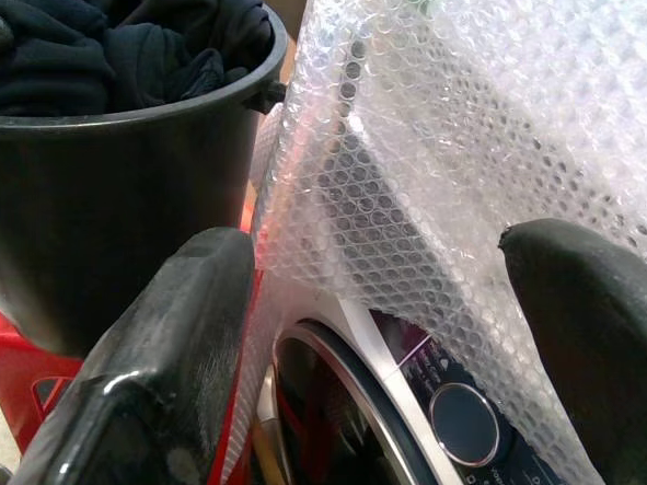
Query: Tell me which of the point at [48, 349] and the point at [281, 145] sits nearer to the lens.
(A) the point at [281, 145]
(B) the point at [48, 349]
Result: A
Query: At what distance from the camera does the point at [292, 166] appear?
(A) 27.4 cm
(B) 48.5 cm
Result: A
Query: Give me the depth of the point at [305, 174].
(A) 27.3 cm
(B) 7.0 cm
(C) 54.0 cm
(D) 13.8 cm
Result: A
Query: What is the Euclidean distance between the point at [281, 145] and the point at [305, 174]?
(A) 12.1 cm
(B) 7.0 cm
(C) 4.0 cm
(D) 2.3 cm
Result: D
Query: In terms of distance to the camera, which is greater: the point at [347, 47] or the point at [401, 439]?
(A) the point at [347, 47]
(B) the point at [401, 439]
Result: B
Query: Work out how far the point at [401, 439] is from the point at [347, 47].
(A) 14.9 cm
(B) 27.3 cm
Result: B
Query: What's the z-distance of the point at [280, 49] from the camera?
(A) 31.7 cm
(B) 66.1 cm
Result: A
